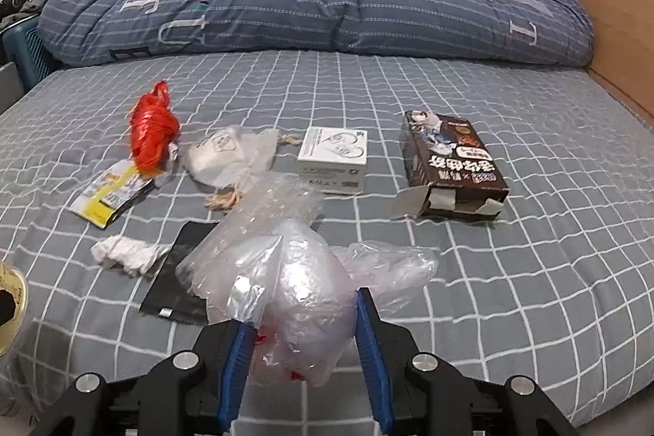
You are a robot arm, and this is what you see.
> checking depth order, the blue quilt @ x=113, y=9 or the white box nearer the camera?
white box
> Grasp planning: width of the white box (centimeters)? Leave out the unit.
7.0
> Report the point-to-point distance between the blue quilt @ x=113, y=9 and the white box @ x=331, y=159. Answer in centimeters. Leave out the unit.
97.1
